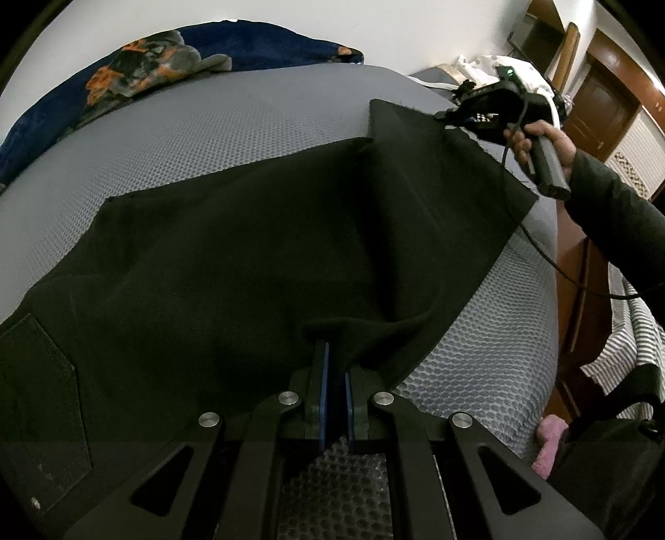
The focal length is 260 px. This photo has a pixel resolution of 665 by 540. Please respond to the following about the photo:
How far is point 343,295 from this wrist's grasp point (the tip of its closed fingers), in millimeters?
34

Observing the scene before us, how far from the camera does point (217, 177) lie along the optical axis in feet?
0.607

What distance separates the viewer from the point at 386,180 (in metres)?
0.180

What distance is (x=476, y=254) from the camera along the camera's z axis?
8.10 inches

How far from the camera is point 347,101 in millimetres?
331

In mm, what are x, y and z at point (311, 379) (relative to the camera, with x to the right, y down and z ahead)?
(-7, 36, 89)

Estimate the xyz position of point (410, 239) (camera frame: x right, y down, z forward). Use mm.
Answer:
(53, -29, 167)

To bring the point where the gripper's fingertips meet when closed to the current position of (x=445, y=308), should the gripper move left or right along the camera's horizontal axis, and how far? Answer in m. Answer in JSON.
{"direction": "right", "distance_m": 0.079}

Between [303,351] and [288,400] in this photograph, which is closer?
[288,400]

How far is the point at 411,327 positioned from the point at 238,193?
13.9 cm

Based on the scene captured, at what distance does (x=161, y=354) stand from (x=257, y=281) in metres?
0.067

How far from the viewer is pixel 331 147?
0.193 meters

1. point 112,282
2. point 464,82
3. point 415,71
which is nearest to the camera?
point 112,282

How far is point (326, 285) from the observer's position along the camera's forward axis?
15.1cm

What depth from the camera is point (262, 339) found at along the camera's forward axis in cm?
12.4

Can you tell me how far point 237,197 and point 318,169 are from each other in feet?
0.213

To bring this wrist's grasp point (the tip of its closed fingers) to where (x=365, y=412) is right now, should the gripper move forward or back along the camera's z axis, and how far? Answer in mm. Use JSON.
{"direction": "back", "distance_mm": 58}

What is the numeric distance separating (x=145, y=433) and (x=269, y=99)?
1.304ft

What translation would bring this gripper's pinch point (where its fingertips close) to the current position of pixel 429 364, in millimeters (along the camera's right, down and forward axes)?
(61, 17, 16)

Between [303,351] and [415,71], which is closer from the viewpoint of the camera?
[303,351]

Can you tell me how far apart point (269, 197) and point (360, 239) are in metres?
0.068

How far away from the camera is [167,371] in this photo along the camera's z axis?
105 mm

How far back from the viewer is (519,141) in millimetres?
209

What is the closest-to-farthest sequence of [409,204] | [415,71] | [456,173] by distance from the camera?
[409,204], [456,173], [415,71]

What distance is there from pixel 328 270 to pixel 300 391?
0.283 ft

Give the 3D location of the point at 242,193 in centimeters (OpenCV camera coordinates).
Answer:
(-6.0, -5.9, 15.7)

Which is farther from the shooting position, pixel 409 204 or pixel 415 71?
pixel 415 71
